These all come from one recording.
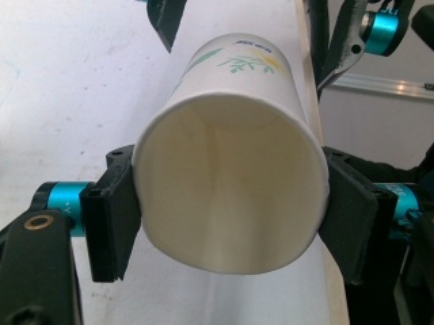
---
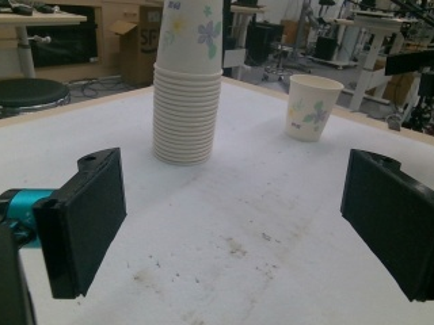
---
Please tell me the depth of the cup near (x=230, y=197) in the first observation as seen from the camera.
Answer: 12.0cm.
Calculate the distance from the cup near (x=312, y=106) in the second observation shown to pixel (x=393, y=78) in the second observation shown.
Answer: 315.0cm.
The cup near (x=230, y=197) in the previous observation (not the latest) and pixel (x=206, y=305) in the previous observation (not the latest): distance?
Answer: 10.5cm.
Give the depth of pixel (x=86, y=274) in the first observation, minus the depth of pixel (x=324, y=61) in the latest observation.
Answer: -405.9cm.
